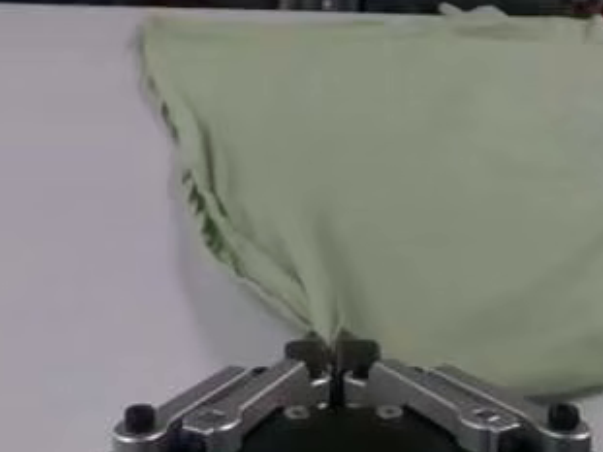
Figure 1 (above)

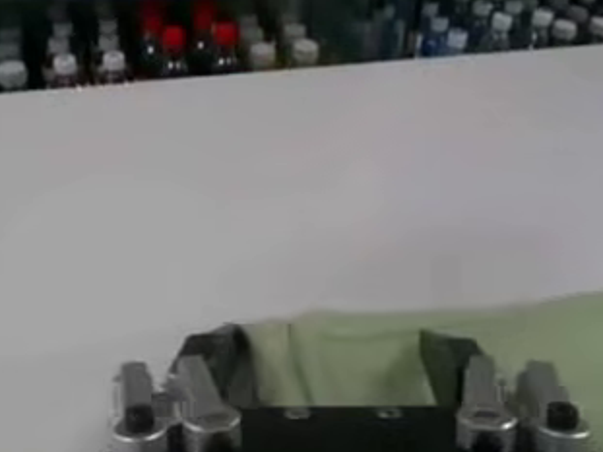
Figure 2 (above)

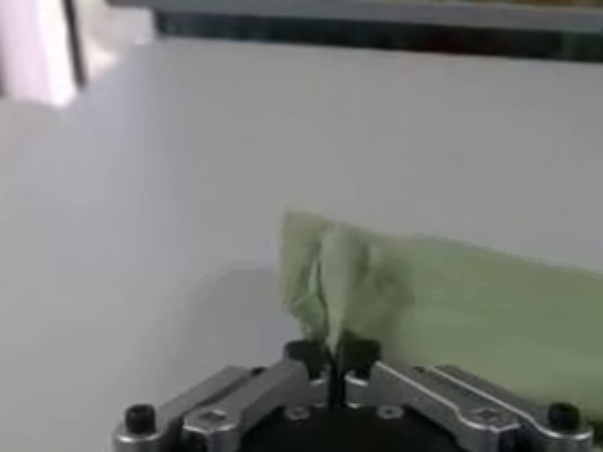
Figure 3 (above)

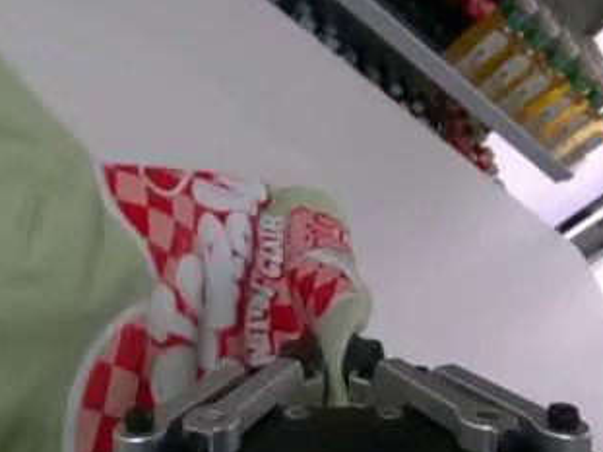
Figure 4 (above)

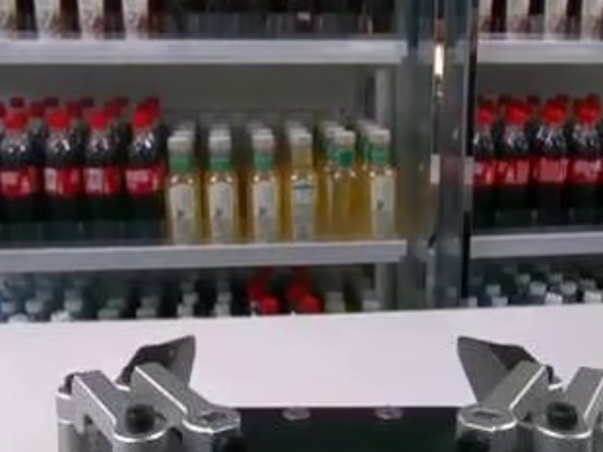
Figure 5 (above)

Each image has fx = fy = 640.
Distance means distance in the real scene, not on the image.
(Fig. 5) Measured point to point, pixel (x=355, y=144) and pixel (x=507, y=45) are 324 millimeters apart.
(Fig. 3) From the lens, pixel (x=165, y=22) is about 1473 millimeters away.
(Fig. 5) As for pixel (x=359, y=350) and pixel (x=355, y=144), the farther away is pixel (x=355, y=144).
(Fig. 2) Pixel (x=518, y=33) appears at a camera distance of 1105 millimeters.
